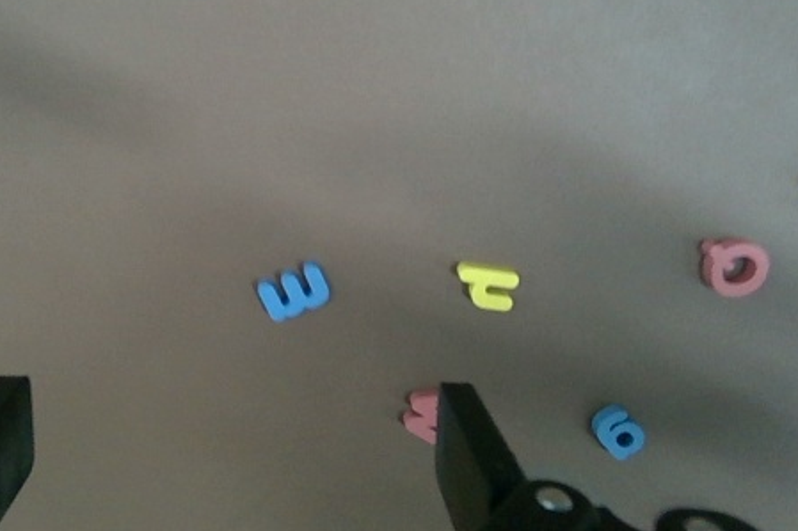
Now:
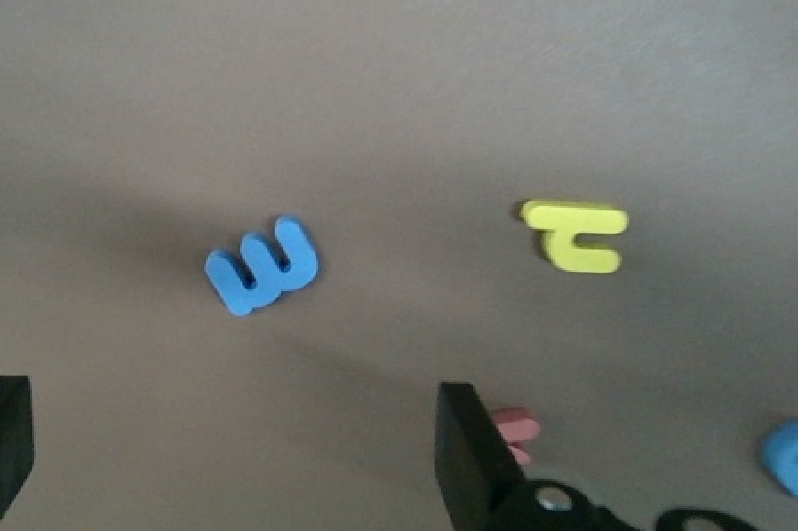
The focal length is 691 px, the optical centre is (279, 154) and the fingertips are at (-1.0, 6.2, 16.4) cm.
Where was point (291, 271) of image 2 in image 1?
[311, 296]
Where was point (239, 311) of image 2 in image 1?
[276, 319]
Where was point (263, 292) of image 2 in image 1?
[293, 307]
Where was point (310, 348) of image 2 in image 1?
[319, 346]
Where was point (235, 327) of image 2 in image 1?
[273, 329]
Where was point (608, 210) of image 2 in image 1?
[508, 273]
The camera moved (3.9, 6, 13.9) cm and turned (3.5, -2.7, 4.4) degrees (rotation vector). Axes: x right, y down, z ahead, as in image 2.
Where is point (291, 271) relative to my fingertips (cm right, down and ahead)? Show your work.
In image 1: (311, 296)
Lens distortion: small
Without the rotation = (311, 296) rotated by (-3.5, 2.7, -4.4) degrees = (357, 337)
Shift in x = 357 − 291 = 66 px
Pixels from centre = 357 − 279 = 78 px
Depth = (focal length × move right − pixels from centre × move ahead) / shift = (691 × 3.9 − 78 × 13.9) / 66 = (2694.9 − 1084.2) / 66 = 1610.7 / 66 = 24.4 cm
Right of the camera = (x − centre x) × depth / focal length = (291 − 279) × 24.4 / 691 = 0.4 cm
Down from the camera = (y − centre y) × depth / focal length = (271 − 154) × 24.4 / 691 = 4.1 cm
From the fingertips = (right, down, depth) − fingertips = (0.4, 4.1, 24.4) − (-1.0, 6.2, 16.4) = (1.4, -2.1, 8.0) cm
Between the fingers? no
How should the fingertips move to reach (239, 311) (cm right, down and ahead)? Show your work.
In image 1: (276, 319)
Lens distortion: small
Without the rotation = (276, 319) rotated by (-3.5, 2.7, -4.4) degrees = (323, 363)
Shift in x = 323 − 239 = 84 px
Pixels from centre = 323 − 279 = 44 px
Depth = (focal length × move right − pixels from centre × move ahead) / shift = (691 × 3.9 − 44 × 13.9) / 84 = (2694.9 − 611.6) / 84 = 2083.3 / 84 = 24.8 cm
Right of the camera = (x − centre x) × depth / focal length = (239 − 279) × 24.8 / 691 = -1.4 cm
Down from the camera = (y − centre y) × depth / focal length = (311 − 154) × 24.8 / 691 = 5.6 cm
From the fingertips = (right, down, depth) − fingertips = (-1.4, 5.6, 24.8) − (-1.0, 6.2, 16.4) = (-0.4, -0.6, 8.4) cm
Between the fingers? no
